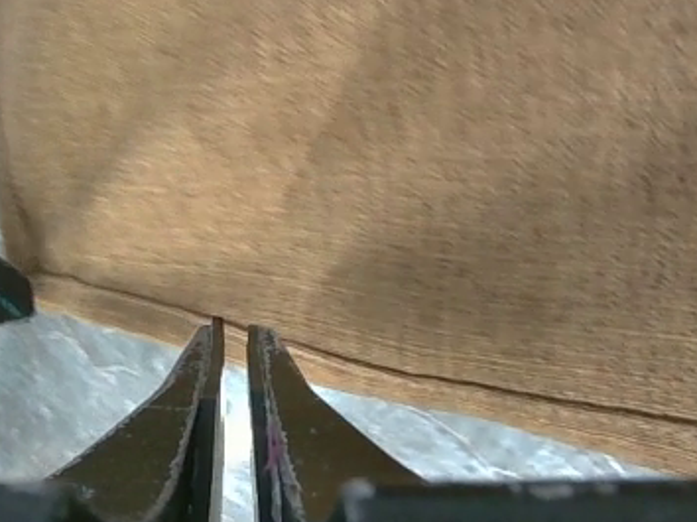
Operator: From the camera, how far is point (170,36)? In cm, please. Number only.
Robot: 16.7
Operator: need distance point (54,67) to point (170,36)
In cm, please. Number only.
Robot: 4.6
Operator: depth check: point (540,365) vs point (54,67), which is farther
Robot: point (54,67)
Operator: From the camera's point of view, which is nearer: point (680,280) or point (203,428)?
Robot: point (203,428)
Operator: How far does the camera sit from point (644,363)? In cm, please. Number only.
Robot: 14.0
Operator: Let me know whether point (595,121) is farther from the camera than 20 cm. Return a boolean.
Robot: false
